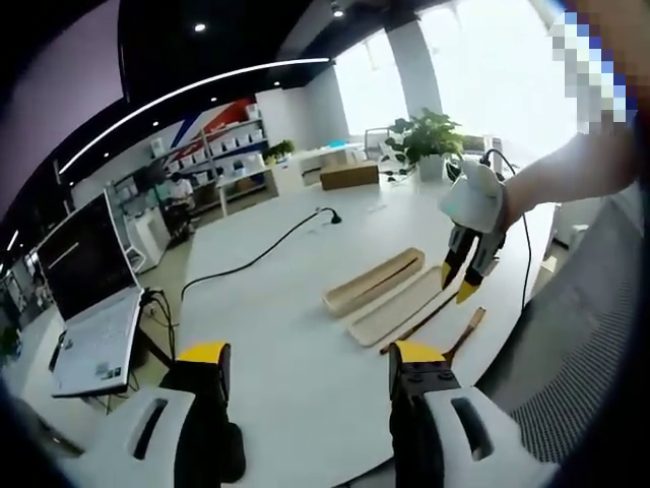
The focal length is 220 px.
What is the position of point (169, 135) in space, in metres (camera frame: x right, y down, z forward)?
(-3.936, -2.951, 4.162)

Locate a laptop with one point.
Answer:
(86, 306)

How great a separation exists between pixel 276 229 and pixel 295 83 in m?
5.77

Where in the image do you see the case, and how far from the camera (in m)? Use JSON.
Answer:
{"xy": [373, 283], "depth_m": 0.417}

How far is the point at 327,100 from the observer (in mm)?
4218

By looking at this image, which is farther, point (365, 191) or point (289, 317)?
point (365, 191)

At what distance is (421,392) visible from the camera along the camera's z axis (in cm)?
6.1

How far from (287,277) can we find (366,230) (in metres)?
0.28

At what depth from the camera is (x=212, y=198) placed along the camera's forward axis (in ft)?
16.19

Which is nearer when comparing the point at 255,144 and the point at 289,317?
the point at 289,317

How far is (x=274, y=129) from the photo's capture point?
4.95 m

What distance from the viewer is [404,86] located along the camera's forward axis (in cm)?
224.4

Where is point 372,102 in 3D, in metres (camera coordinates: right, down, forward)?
(0.998, -2.593, 3.145)

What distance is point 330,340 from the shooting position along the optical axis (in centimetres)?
33.1

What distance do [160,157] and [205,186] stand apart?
1.68 meters

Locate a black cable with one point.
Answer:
(244, 266)

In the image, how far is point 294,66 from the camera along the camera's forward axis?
378.5 centimetres

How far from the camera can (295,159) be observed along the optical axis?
296.1cm

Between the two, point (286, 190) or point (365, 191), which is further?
point (286, 190)

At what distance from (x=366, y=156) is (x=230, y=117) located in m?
4.08
